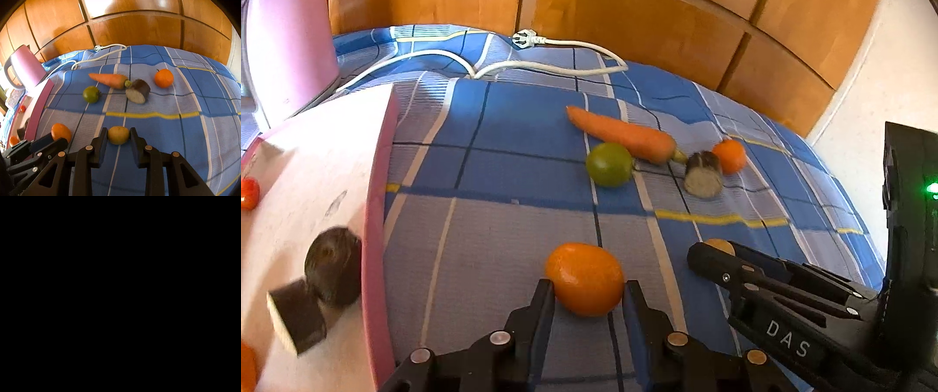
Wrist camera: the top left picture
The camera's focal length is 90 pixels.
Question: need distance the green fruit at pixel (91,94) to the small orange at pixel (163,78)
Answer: 0.135 m

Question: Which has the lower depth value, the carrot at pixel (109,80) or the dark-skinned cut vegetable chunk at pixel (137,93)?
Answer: the dark-skinned cut vegetable chunk

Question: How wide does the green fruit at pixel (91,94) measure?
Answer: 0.033 m

